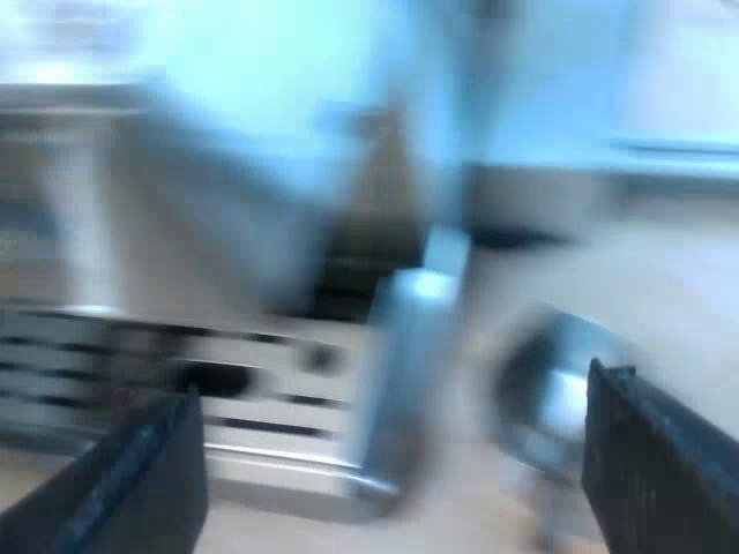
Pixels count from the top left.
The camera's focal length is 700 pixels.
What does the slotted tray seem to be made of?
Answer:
It seems to be made of shiny metal, probably steel.
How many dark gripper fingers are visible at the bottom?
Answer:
Two
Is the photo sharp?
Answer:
No, it is very blurry, as if the camera was moving.
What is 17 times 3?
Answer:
51
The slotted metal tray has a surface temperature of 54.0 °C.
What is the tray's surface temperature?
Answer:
54.0 °C
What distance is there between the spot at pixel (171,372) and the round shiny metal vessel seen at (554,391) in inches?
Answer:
8.2 inches
